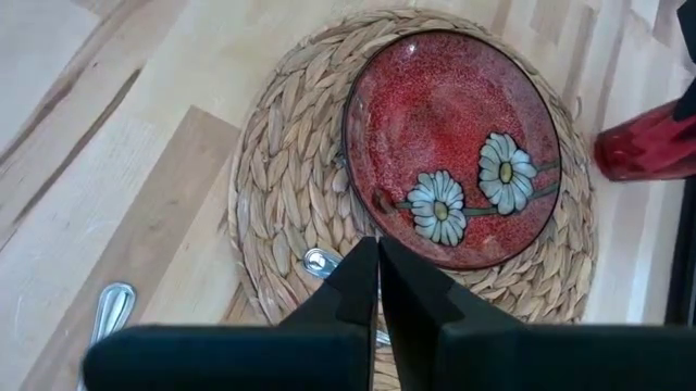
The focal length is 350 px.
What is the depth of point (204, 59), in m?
0.28
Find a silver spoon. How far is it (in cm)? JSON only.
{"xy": [116, 298], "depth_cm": 24.3}
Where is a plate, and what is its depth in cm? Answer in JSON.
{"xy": [452, 150], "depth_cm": 31.1}
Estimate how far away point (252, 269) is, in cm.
26.3
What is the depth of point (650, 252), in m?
0.39
